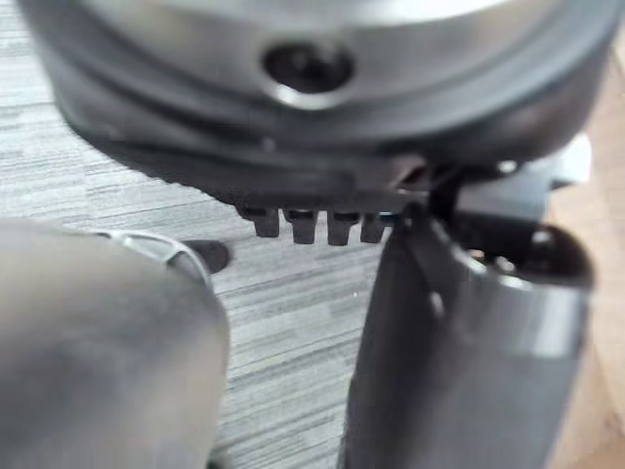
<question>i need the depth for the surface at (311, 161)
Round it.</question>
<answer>Approximately 5cm</answer>
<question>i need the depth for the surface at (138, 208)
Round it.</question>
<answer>Approximately 54cm</answer>
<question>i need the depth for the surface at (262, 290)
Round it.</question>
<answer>Approximately 59cm</answer>
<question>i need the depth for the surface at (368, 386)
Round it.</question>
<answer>Approximately 7cm</answer>
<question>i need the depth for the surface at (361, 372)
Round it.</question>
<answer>Approximately 7cm</answer>
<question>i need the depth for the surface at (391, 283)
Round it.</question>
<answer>Approximately 6cm</answer>
